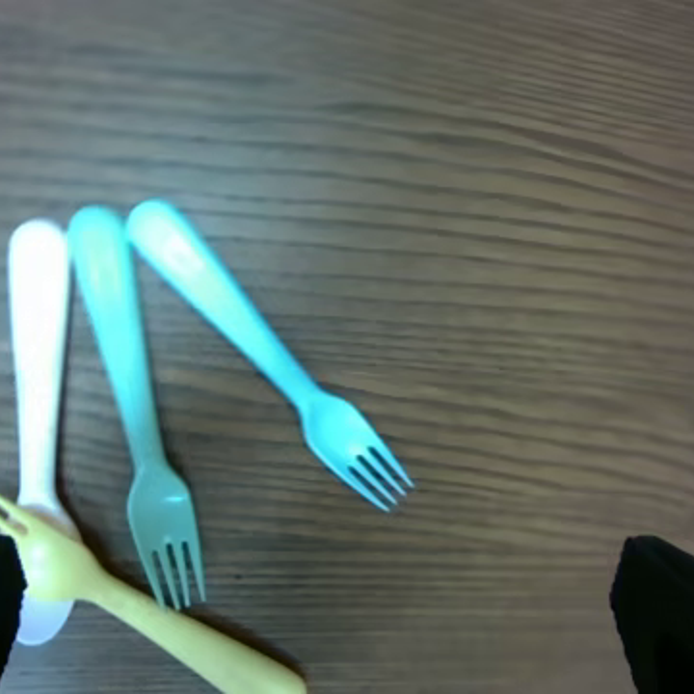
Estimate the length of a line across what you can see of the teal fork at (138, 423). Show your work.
True size ≈ 16.3 cm
Opposite edges: (85, 209), (183, 604)
Apparent size = sqrt((183 - 85)^2 + (604 - 209)^2) = 407 px
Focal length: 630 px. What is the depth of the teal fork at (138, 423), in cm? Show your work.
Depth = focal length * true size / apparent size = 630 * 16.3 / 407 = 25.2 cm
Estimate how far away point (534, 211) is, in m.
0.28
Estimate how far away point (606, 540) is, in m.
0.30
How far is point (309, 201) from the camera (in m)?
0.26
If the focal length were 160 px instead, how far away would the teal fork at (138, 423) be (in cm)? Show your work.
Depth = focal length * true size / apparent size = 160 * 16.3 / 407 = 6.4 cm
